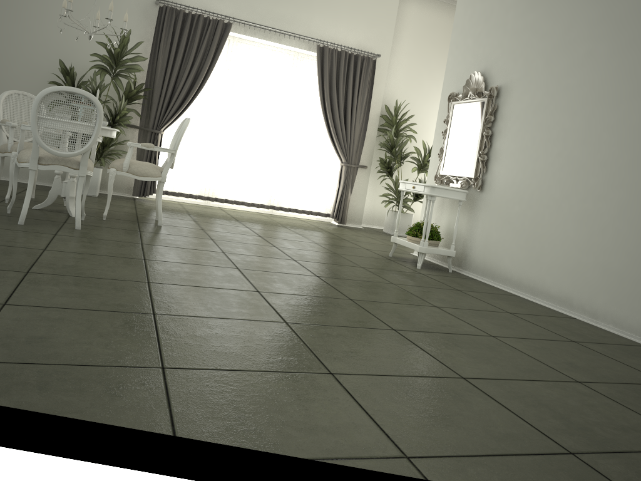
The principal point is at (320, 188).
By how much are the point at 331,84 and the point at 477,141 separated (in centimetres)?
325

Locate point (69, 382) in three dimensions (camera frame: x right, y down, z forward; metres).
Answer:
(-0.74, 0.57, 1.63)

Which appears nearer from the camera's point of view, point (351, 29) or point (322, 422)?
point (322, 422)

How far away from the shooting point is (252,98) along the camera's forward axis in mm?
7886

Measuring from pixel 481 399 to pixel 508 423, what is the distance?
19 centimetres

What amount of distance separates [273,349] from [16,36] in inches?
254

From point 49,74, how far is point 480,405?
6.88 m

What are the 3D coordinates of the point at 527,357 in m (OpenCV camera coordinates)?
(1.02, 0.84, 2.73)

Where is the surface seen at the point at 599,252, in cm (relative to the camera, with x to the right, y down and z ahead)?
(199, 46, 394)

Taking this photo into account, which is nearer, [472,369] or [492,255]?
[472,369]

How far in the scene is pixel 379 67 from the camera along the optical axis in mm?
8603

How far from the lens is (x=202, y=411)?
62.4 inches

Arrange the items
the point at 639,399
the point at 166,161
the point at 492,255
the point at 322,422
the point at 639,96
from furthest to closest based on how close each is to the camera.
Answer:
the point at 166,161
the point at 492,255
the point at 639,96
the point at 639,399
the point at 322,422

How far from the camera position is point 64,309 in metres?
2.29

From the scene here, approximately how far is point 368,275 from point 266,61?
4.54 m

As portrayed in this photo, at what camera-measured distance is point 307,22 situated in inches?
321

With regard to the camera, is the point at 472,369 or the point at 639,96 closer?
the point at 472,369

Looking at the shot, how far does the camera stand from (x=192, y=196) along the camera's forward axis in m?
7.77

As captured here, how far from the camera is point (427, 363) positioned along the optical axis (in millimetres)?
2376

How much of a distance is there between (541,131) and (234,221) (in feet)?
11.9

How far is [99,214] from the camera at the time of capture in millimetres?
5310

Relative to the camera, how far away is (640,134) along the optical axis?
3.77 m

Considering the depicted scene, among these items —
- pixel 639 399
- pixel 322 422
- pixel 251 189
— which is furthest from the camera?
pixel 251 189
